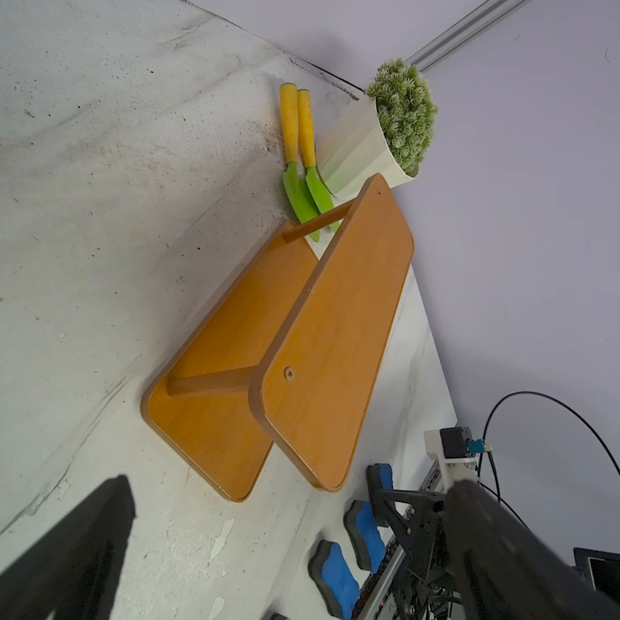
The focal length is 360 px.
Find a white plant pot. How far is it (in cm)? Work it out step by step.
Position in the image: (353, 154)
Edges: (321, 178), (385, 139)
Apparent size = sqrt((385 - 321)^2 + (178 - 139)^2) = 75 px
Physical size: about 11.4 cm
Distance = focal length * physical size / apparent size = 360 * 11.4 / 75 = 54.7 cm
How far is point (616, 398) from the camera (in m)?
0.61
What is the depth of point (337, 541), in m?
0.42
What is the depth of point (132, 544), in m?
0.27
